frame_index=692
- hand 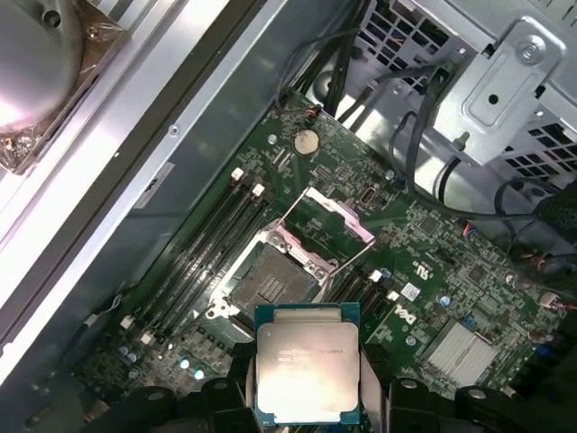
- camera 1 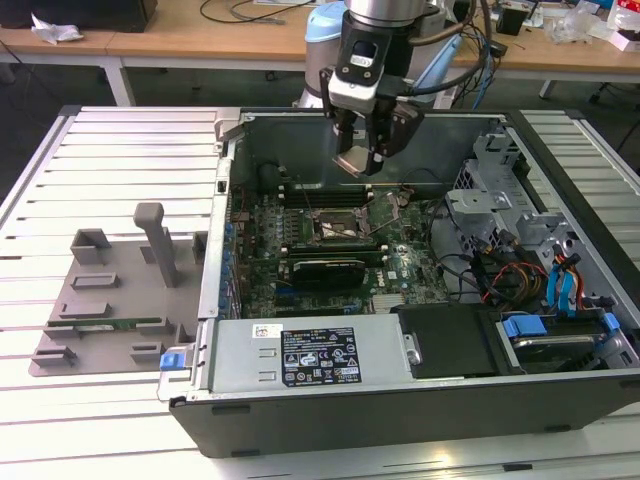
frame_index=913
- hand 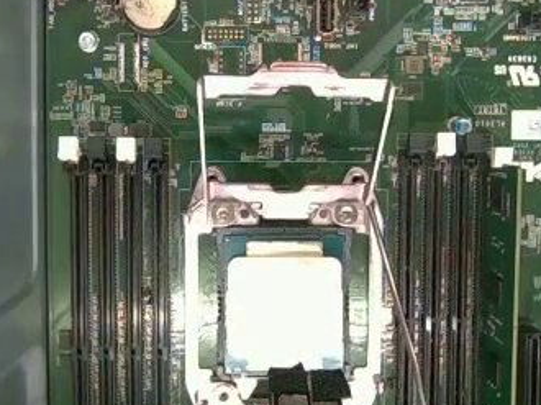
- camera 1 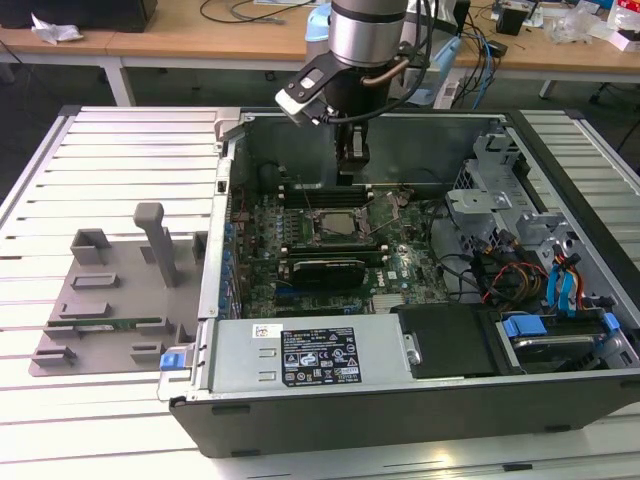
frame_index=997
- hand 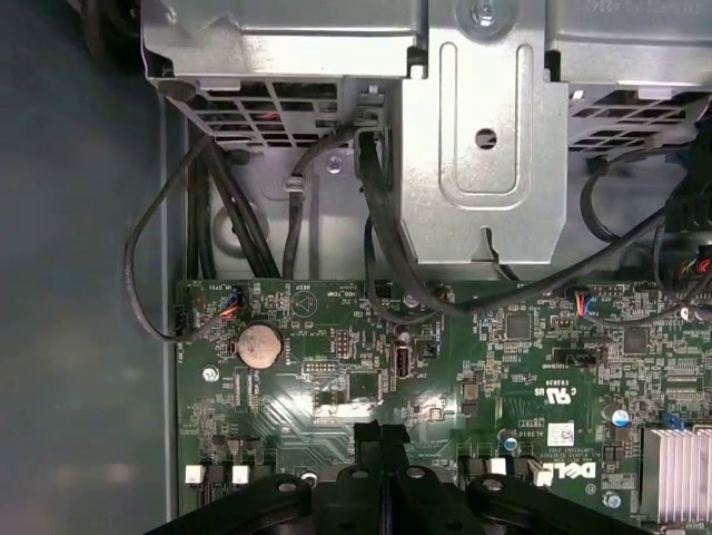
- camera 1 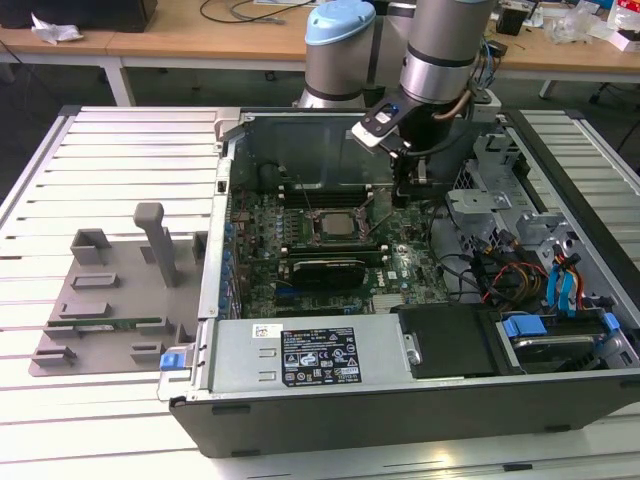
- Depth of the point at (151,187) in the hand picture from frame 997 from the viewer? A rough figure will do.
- Approximately 19cm
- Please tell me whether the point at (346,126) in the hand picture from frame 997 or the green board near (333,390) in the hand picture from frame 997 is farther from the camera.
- The green board near (333,390) in the hand picture from frame 997
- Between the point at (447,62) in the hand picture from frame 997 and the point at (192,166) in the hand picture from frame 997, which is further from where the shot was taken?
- The point at (192,166) in the hand picture from frame 997
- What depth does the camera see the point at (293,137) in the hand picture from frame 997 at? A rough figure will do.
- Approximately 20cm
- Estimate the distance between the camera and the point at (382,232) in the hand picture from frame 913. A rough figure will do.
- Approximately 26cm
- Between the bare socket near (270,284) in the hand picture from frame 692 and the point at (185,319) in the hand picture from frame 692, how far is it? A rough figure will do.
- Approximately 8cm
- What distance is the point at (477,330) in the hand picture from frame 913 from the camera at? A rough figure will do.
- Approximately 26cm
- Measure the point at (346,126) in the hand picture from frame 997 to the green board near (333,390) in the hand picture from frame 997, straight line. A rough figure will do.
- Approximately 12cm
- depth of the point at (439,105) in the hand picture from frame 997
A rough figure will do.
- Approximately 13cm
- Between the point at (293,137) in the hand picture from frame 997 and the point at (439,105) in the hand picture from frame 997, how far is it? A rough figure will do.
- Approximately 9cm
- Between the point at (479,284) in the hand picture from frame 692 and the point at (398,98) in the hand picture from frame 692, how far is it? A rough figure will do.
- Approximately 17cm
